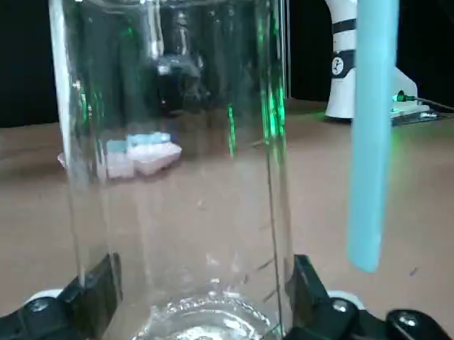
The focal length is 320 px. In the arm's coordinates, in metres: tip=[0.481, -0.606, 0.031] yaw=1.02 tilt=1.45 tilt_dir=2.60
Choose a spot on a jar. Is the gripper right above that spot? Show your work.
Jar: at (171, 90)
Where the gripper would land: (210, 317)
Error right in the picture ≈ 0.002 m
Error up in the picture ≈ -0.041 m (measured parallel to the ground, though from here the point appears above the landing spot)
Picture right, in the arm's axes = (cos(yaw), sin(yaw)) = (cos(1.02), sin(1.02)) = (0.523, 0.852)
Picture up, in the arm's axes = (-sin(yaw), cos(yaw)) = (-0.852, 0.523)
Move = error right × picture right + error up × picture up = 0.002 × (0.523, 0.852) + (-0.041) × (-0.852, 0.523) = (0.036, -0.020) m
Goal = tip + move = (0.481, -0.606) + (0.036, -0.020) = (0.517, -0.626) m
Distance to move = √(0.036² + (-0.020)²) = 0.041 m
Lined up (within 0.02 m)? 0.041 ≥ 0.02, so no
